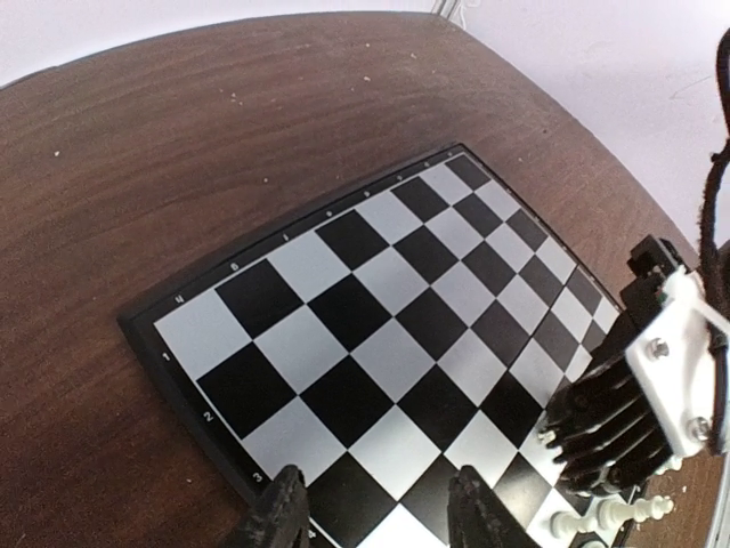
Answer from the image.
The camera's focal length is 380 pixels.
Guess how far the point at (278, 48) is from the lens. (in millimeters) 327mm
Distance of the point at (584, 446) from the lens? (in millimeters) 83mm
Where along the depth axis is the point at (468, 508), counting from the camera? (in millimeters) 71mm
